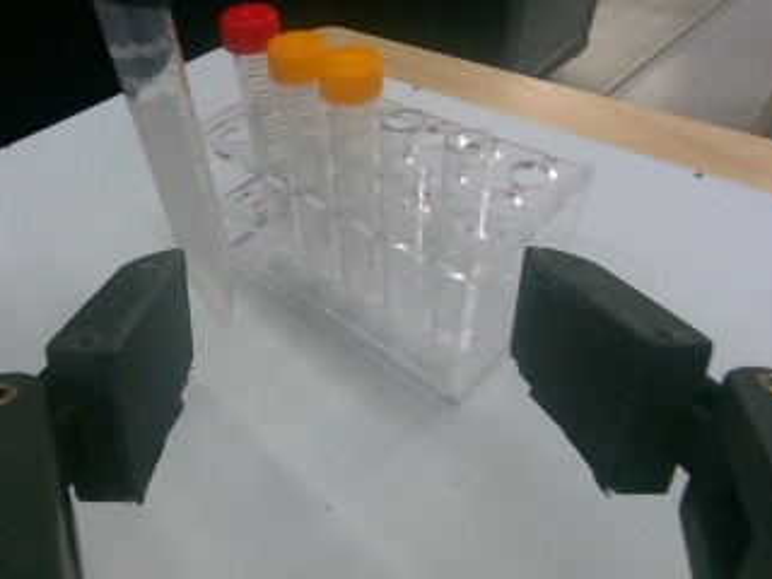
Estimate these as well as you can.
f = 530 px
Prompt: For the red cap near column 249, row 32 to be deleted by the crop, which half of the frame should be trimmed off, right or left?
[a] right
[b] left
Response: [b] left

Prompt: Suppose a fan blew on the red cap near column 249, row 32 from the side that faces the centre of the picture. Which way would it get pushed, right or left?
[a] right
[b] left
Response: [b] left

